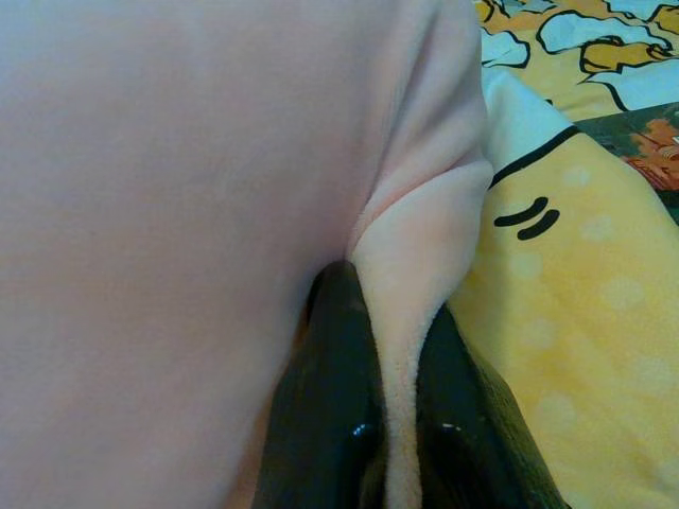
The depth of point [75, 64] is 6.8 centimetres.
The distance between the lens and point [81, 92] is 6.8 centimetres.
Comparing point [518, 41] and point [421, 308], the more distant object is point [518, 41].
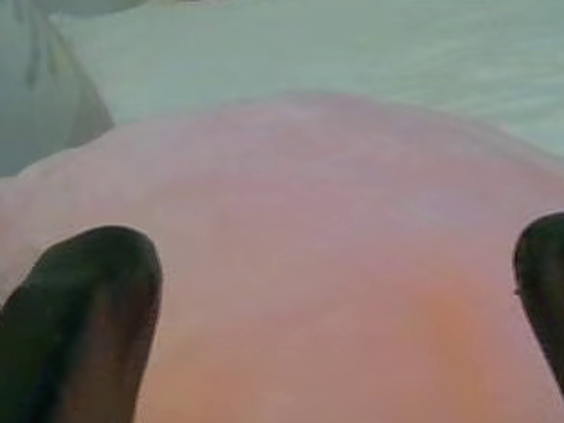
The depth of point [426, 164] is 23.7 centimetres.
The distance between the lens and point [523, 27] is 69.1 centimetres.
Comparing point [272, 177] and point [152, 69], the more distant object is point [152, 69].
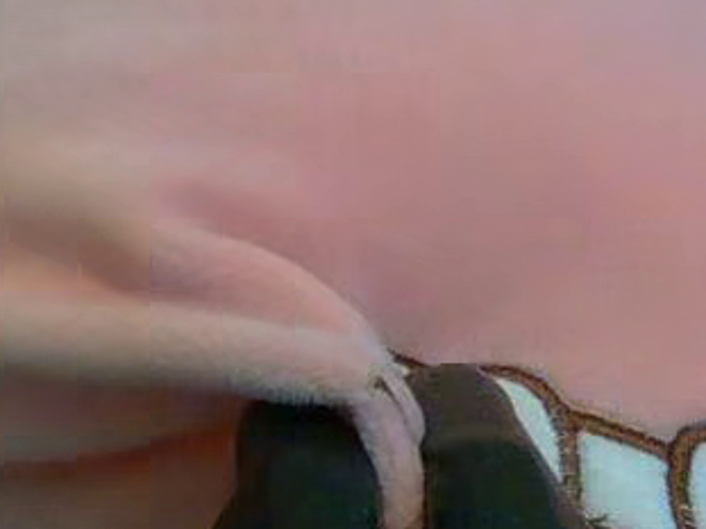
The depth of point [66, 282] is 9.7 centimetres.
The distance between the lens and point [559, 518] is 6.8 centimetres.
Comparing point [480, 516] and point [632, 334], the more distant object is point [632, 334].
